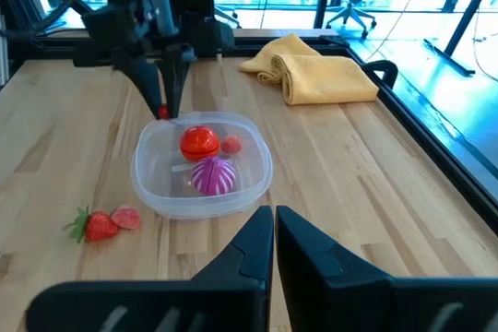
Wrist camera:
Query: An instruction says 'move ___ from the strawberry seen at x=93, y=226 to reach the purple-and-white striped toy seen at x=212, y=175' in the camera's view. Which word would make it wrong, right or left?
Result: Left
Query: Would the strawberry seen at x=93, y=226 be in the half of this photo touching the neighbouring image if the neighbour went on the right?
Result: No
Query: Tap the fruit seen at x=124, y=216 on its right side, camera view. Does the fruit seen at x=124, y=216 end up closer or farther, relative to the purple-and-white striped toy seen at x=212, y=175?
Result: Farther
